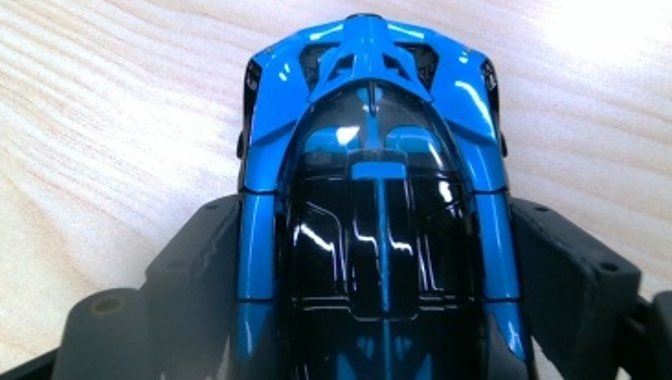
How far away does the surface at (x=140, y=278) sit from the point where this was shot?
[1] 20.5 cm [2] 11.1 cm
[2] 11.1 cm
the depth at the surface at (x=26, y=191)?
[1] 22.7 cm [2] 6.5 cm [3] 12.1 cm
[3] 12.1 cm
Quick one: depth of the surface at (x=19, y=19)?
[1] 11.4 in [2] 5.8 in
[2] 5.8 in
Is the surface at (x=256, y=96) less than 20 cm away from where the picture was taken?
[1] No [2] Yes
[2] Yes
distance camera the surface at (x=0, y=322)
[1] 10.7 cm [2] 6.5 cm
[1] 10.7 cm
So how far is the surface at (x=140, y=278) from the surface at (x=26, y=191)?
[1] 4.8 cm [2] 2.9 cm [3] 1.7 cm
[1] 4.8 cm
